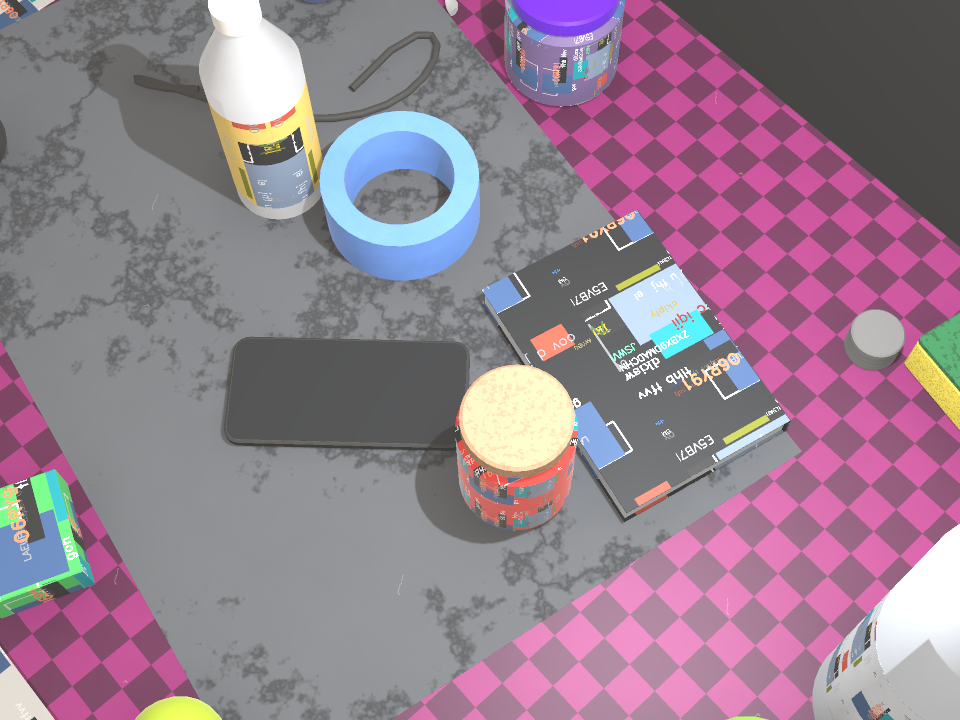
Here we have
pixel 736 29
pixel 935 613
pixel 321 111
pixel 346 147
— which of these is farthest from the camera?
pixel 736 29

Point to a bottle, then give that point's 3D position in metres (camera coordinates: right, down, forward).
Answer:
(261, 110), at (-0.138, -0.157, 0.856)

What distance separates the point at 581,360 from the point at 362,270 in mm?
171

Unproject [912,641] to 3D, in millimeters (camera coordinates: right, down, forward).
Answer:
(200, 130, 628)

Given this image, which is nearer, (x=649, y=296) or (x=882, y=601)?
(x=882, y=601)

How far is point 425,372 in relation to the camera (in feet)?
2.993

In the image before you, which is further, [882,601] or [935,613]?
[882,601]

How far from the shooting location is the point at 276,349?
0.921 m

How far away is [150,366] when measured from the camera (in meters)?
0.926

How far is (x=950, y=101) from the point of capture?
45.78 inches

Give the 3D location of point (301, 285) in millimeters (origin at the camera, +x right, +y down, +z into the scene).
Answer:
(-125, -52, 951)

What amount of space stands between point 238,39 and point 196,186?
189 millimetres

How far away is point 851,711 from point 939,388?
9.75 inches

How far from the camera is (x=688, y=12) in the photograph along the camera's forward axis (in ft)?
4.543

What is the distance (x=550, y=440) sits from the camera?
0.783 metres

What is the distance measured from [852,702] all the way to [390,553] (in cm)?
29.7

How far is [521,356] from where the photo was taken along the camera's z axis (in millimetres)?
920

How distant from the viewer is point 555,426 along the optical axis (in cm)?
78.7
